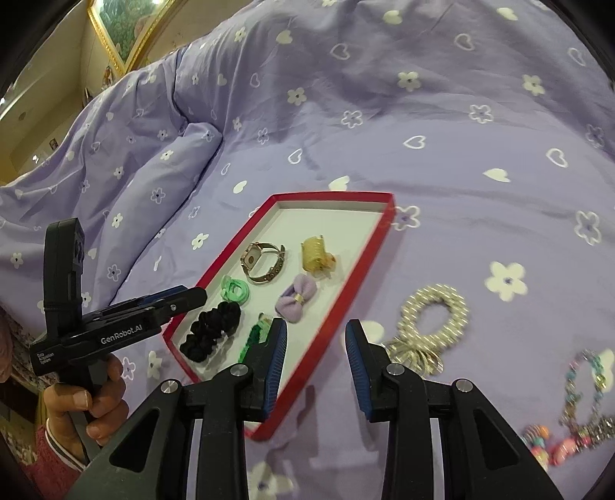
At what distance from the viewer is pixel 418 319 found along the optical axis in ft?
0.593

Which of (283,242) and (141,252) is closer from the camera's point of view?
(283,242)

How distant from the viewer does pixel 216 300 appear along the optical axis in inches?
12.22

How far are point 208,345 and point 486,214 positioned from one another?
1.137ft

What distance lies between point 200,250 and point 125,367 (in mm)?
276

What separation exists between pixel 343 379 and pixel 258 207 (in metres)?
0.333

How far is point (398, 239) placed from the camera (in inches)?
9.81

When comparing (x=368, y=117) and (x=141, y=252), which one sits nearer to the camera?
(x=368, y=117)

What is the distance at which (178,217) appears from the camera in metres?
0.576

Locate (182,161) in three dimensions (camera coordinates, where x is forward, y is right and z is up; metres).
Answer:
(0.581, -0.387, 0.306)

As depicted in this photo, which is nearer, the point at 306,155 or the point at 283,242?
the point at 283,242

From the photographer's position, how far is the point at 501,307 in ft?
0.492

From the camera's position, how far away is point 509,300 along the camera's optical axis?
5.85 inches

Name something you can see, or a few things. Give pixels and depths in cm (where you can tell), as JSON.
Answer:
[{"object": "pearl bracelet", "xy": [432, 315]}, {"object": "tray", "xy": [338, 307], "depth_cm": 20.3}, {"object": "watch", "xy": [263, 263], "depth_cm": 32.0}, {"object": "bed", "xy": [384, 115], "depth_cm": 36.4}]

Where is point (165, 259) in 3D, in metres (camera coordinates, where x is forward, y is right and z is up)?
(0.463, -0.333, 0.012)

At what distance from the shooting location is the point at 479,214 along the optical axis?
210mm

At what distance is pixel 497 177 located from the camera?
0.218m

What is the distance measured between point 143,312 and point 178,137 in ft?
2.466
